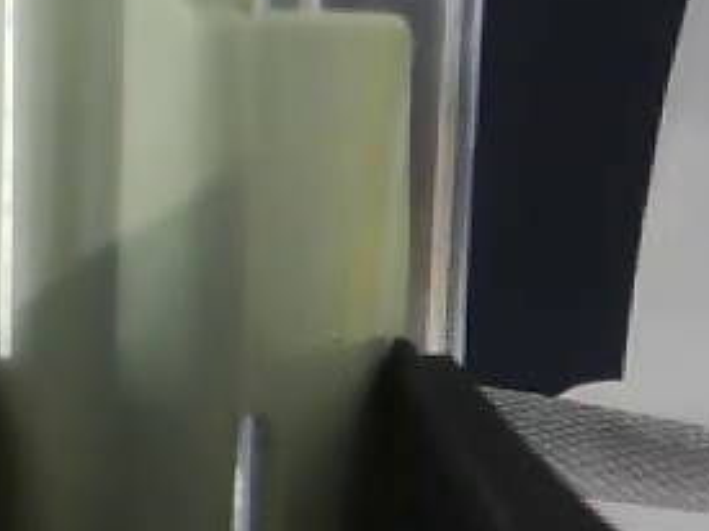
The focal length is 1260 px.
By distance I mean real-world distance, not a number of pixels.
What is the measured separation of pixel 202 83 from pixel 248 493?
0.034 m

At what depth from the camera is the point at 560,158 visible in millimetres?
241

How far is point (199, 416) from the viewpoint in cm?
10.4

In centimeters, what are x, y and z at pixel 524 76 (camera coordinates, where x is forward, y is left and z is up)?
(23.6, -3.1, 3.5)

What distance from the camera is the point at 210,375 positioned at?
0.339 ft

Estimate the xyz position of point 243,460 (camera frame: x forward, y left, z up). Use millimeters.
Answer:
(105, 9, -16)

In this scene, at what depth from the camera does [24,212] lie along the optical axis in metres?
0.105

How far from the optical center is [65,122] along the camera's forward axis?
4.07 inches

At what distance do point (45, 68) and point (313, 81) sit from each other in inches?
0.89

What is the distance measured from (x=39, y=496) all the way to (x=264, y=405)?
2.2 cm

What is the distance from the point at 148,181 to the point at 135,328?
0.012 m

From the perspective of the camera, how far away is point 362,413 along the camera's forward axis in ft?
0.365

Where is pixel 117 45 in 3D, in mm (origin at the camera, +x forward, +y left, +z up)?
(102, 19, 18)

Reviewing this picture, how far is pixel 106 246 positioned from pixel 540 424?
0.144 metres

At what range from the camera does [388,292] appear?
113mm

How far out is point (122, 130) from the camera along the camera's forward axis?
0.103 meters

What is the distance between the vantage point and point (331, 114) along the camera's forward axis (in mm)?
103

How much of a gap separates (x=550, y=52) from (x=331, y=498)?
5.71 inches
